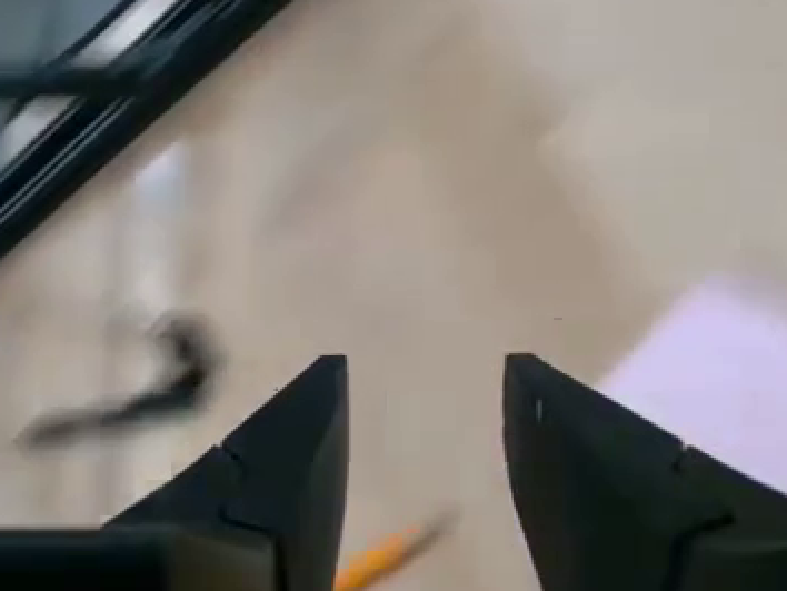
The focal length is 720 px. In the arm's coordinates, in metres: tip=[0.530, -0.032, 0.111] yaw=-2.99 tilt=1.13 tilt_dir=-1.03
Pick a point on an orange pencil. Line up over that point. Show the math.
Orange pencil: at (401, 547)
Where the gripper would land: (666, 536)
Gap right in the image ≈ -0.078 m
Gap up in the image ≈ 0.009 m
Image right, in the arm's axes = (cos(yaw), sin(yaw)) = (cos(-2.99), sin(-2.99)) = (-0.989, -0.151)
Image up, in the arm's axes = (-sin(yaw), cos(yaw)) = (0.151, -0.989)
Move = gap right * image right + gap up * image up = -0.078 * (-0.989, -0.151) + 0.009 * (0.151, -0.989) = (0.079, 0.003) m
New position = tip + move = (0.530, -0.032) + (0.079, 0.003) = (0.609, -0.029) m
Distance to move = sqrt(0.079^2 + 0.003^2) = 0.079 m
Lined up to begin with (within 0.02 m)? 0.079 >= 0.02, so no
